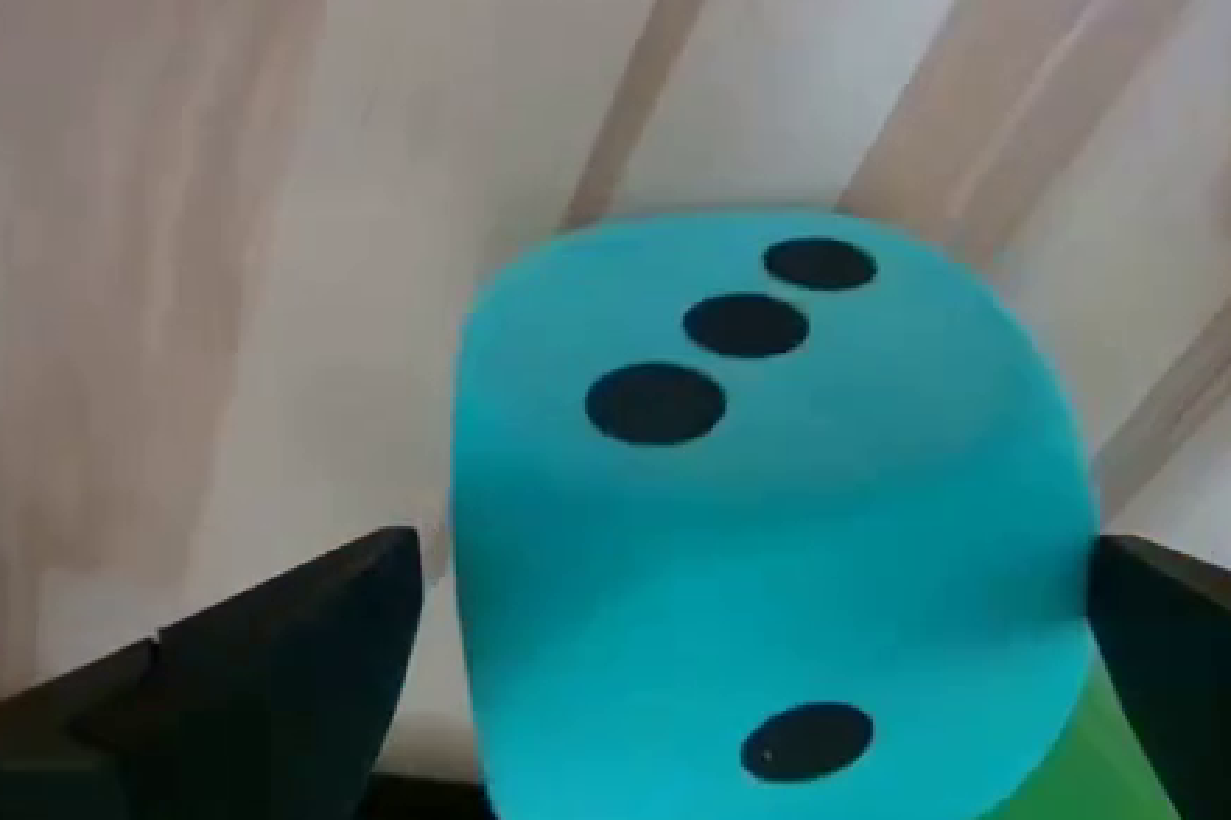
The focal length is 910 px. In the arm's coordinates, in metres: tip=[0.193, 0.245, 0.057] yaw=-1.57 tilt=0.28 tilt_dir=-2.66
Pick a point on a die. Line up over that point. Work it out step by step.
Die: at (776, 510)
Spot straight below the gripper: (763, 569)
Offset right in the image ~ 0.000 m
Offset up in the image ~ 0.014 m
Image right, in the arm's axes = (cos(yaw), sin(yaw)) = (cos(-1.57), sin(-1.57)) = (0.001, -1.000)
Image up, in the arm's axes = (-sin(yaw), cos(yaw)) = (1.000, 0.001)
Move = offset right * image right + offset up * image up = 0.000 * (0.001, -1.000) + 0.014 * (1.000, 0.001) = (0.014, 0.000) m
New position = tip + move = (0.193, 0.245) + (0.014, 0.000) = (0.207, 0.245) m
Length of the move = sqrt(0.014**2 + 0.000**2) = 0.014 m
Lined up before moving (within 0.02 m)? 0.014 < 0.02, so yes
